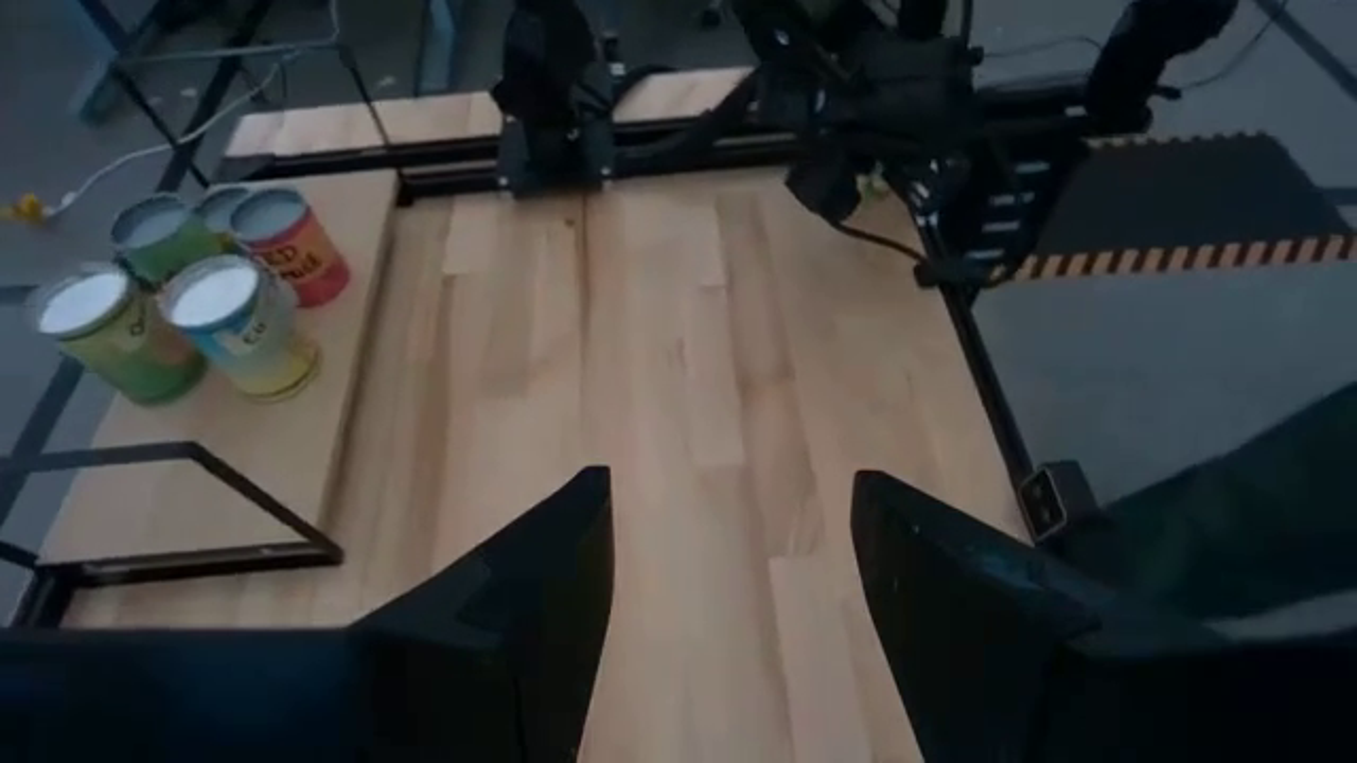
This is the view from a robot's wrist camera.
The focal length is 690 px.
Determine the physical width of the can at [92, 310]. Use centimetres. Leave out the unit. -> 6.4
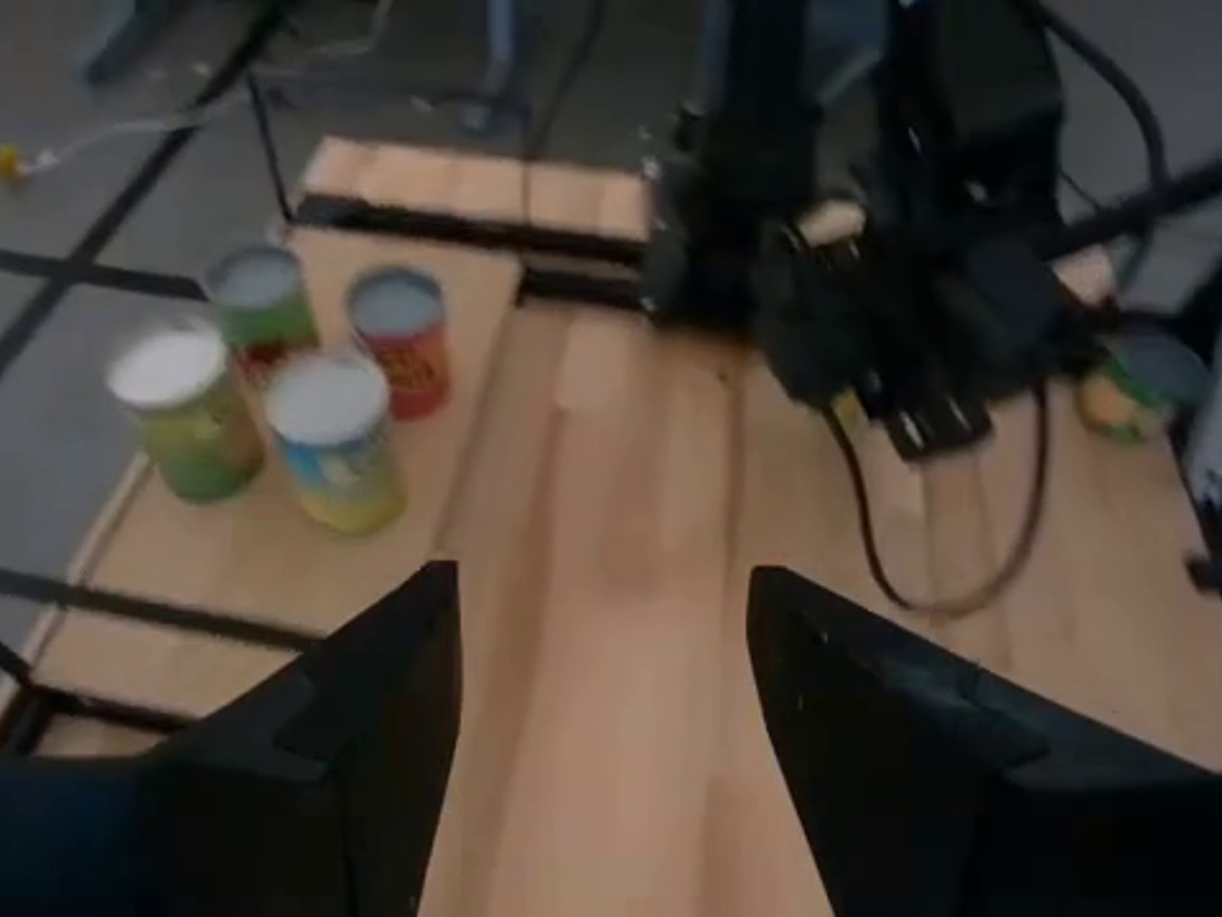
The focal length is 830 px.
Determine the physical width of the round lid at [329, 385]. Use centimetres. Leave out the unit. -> 6.6
